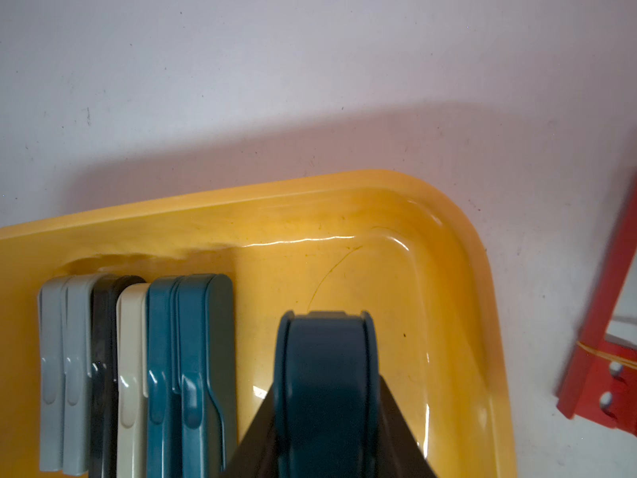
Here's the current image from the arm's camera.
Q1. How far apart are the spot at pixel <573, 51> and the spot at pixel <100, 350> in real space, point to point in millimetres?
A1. Roughly 375 mm in a straight line.

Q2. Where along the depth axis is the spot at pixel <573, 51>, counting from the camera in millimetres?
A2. Estimated at 154 mm.

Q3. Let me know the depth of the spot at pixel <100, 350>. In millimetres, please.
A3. It's about 213 mm away.

